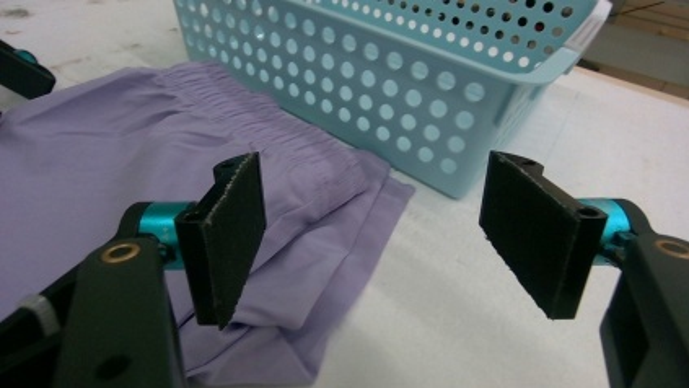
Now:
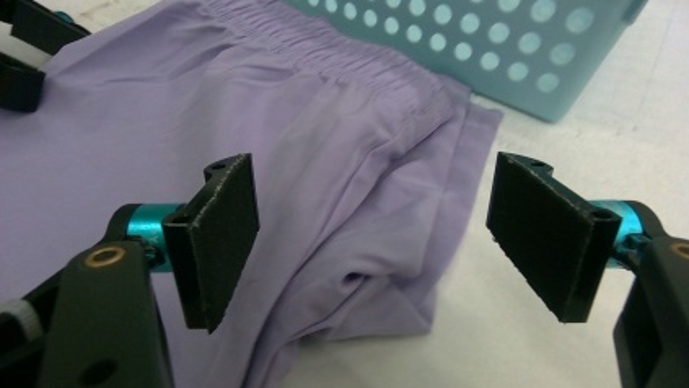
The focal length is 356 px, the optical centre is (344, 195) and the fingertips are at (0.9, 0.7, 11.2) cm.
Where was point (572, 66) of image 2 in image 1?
[464, 154]
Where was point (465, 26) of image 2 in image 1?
[383, 114]
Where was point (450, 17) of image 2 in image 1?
[371, 105]
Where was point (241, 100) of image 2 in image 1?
[175, 161]
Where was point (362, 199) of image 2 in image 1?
[268, 257]
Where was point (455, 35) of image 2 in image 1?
[375, 119]
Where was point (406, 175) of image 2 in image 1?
[316, 237]
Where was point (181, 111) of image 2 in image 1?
[122, 165]
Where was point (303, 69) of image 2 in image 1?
[237, 138]
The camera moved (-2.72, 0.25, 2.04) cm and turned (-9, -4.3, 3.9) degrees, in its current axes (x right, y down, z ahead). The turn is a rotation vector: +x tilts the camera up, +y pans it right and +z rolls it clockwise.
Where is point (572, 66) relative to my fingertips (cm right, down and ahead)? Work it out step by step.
In image 1: (464, 154)
Lens distortion: small
Corrected for the turn = (464, 154) rotated by (9, 4.3, -3.9) degrees = (494, 84)
Shift in x = 494 − 572 = -78 px
Pixels from centre = 494 − 344 = 150 px
Depth = (focal length × move right − pixels from centre × move ahead) / shift = (356 × (-2.72) − 150 × 2.04) / (-78) = (-968.32 − 306) / (-78) = -1274.32 / (-78) = 16.3 cm
Right of the camera ≈ 10.6 cm
Down from the camera ≈ -6.0 cm
From the fingertips = (right, down, depth) − fingertips = (10.6, -6.0, 16.3) − (0.9, 0.7, 11.2) = (9.7, -6.7, 5.1) cm
Between the fingers? no
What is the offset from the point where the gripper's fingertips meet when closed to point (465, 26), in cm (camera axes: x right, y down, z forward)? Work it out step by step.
In image 1: (383, 114)
Lens distortion: small
Corrected for the turn = (383, 114) rotated by (9, 4.3, -3.9) degrees = (405, 48)
Shift in x = 405 − 465 = -60 px
Pixels from centre = 405 − 344 = 61 px
Depth = (focal length × move right − pixels from centre × move ahead) / shift = (356 × (-2.72) − 61 × 2.04) / (-60) = (-968.32 − 124.44) / (-60) = -1092.76 / (-60) = 18.2 cm
Right of the camera = (x − centre x) × depth / focal length = (465 − 344) × 18.2 / 356 = 6.2 cm
Down from the camera = (y − centre y) × depth / focal length = (26 − 195) × 18.2 / 356 = -8.6 cm
From the fingertips = (right, down, depth) − fingertips = (6.2, -8.6, 18.2) − (0.9, 0.7, 11.2) = (5.3, -9.3, 7.0) cm
Between the fingers? no
